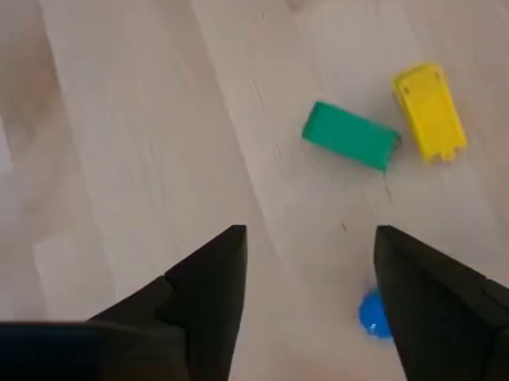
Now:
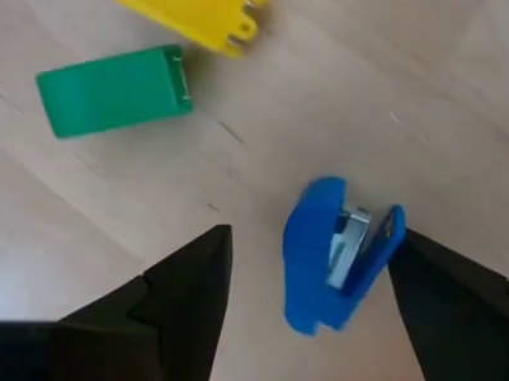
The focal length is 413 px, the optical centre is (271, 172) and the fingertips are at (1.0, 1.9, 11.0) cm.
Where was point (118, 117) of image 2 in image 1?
[347, 149]
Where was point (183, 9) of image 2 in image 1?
[429, 127]
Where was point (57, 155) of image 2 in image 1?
[266, 143]
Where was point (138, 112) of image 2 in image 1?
[360, 154]
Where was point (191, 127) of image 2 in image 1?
[366, 177]
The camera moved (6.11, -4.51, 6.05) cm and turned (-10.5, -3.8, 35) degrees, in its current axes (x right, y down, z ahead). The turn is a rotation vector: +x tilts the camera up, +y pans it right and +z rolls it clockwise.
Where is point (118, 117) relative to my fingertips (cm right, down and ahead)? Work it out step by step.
Match in image 1: (347, 149)
Lens distortion: small
With the camera's turn undone = (347, 149) rotated by (10.5, 3.8, -35) degrees = (326, 25)
Disparity in x = 326 - 118 = 208 px
Pixels from centre = 326 - 271 = 55 px
Depth = (focal length * move right - pixels from centre * move ahead) / disparity = (413 * 6.11 - 55 * 6.05) / 208 = (2523.43 - 332.75) / 208 = 2190.68 / 208 = 10.5 cm
Right of the camera = (x - centre x) * depth / focal length = (118 - 271) * 10.5 / 413 = -3.9 cm
Down from the camera = (y - centre y) * depth / focal length = (117 - 172) * 10.5 / 413 = -1.4 cm
From the fingertips = (right, down, depth) - fingertips = (-3.9, -1.4, 10.5) - (1.0, 1.9, 11.0) = (-4.9, -3.3, -0.5) cm
Between the fingers? no
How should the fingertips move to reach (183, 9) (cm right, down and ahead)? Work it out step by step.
Match in image 1: (429, 127)
Lens distortion: small
With the camera's turn undone = (429, 127) rotated by (10.5, 3.8, -35) degrees = (387, -50)
Disparity in x = 387 - 183 = 204 px
Pixels from centre = 387 - 271 = 116 px
Depth = (focal length * move right - pixels from centre * move ahead) / disparity = (413 * 6.11 - 116 * 6.05) / 204 = (2523.43 - 701.8) / 204 = 1821.63 / 204 = 8.9 cm
Right of the camera = (x - centre x) * depth / focal length = (183 - 271) * 8.9 / 413 = -1.9 cm
Down from the camera = (y - centre y) * depth / focal length = (9 - 172) * 8.9 / 413 = -3.5 cm
From the fingertips = (right, down, depth) - fingertips = (-1.9, -3.5, 8.9) - (1.0, 1.9, 11.0) = (-2.9, -5.4, -2.1) cm
Between the fingers? no
